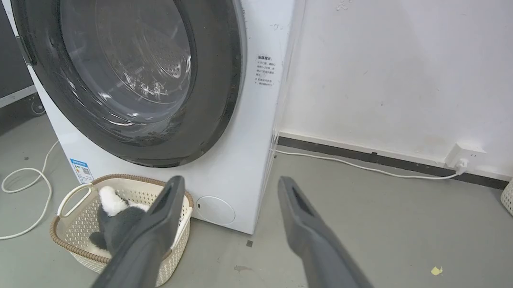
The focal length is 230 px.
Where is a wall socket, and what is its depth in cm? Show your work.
Location: (466, 150)
Edge pixels: (449, 152), (483, 161)
Apparent size = sqrt((483 - 449)**2 + (161 - 152)**2) = 35 px
Actual size ~ 12.2 cm
Distance = focal length * actual size / apparent size = 230 * 12.2 / 35 = 80.2 cm
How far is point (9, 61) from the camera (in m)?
1.013
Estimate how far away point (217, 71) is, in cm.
36.5
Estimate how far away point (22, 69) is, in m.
1.069
